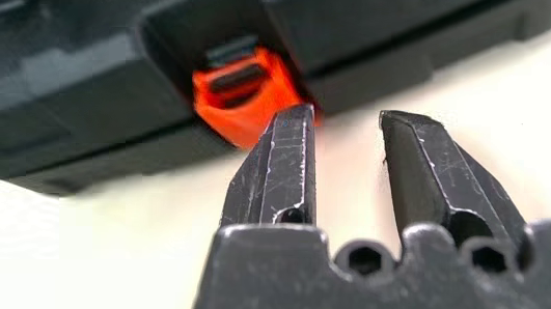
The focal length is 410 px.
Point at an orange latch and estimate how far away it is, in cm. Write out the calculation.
Location: (240, 94)
Endpoints: (204, 119), (289, 74)
Size in the image = sqrt((289 - 204)^2 + (119 - 74)^2) = 96 px
True size ≈ 2.7 cm
Depth = focal length * true size / size in the image = 410 * 2.7 / 96 = 11.5 cm
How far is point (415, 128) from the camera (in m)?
0.090
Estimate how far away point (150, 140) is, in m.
0.124
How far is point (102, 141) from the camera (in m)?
0.125
